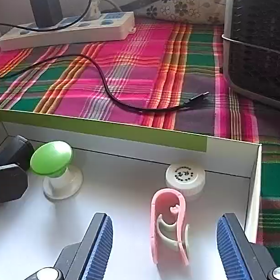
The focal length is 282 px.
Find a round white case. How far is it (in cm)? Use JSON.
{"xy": [184, 179], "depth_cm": 18.4}
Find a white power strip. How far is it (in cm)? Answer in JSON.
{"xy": [68, 31], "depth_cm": 41.1}
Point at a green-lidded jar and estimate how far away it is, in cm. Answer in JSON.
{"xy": [52, 159], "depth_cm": 18.8}
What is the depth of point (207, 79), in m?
0.310
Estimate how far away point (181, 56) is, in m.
0.359
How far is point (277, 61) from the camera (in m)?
0.227
